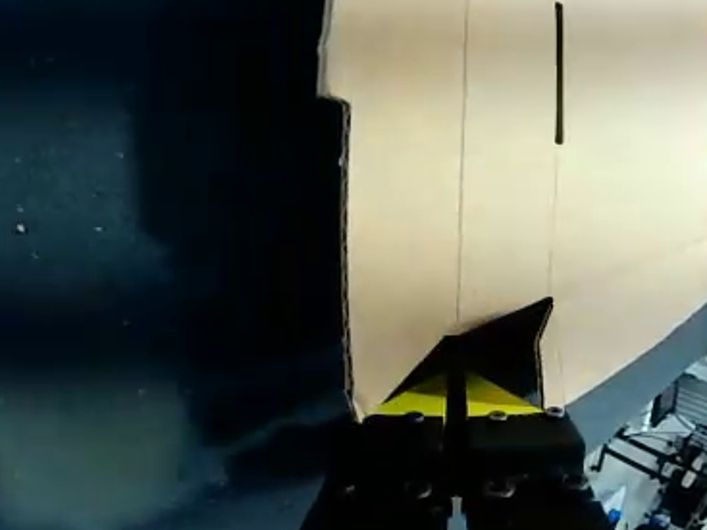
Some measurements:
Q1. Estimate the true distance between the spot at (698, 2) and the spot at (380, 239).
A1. 23.6 cm or so.

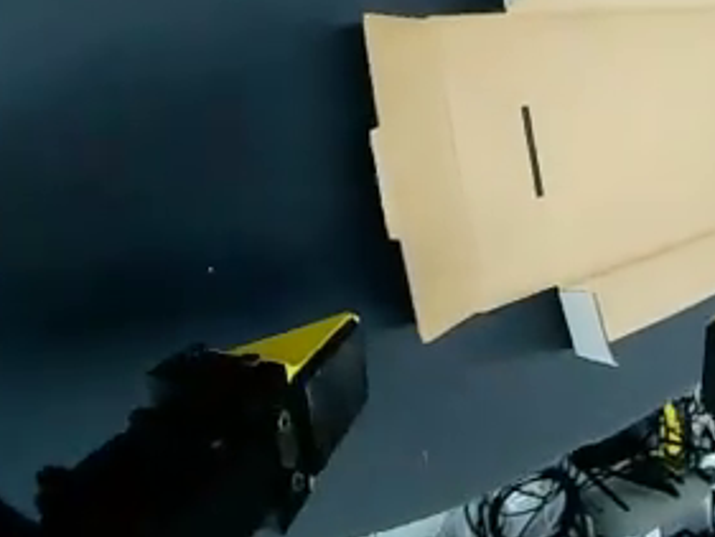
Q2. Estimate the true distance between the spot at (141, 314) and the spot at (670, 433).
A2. 127.9 cm or so.

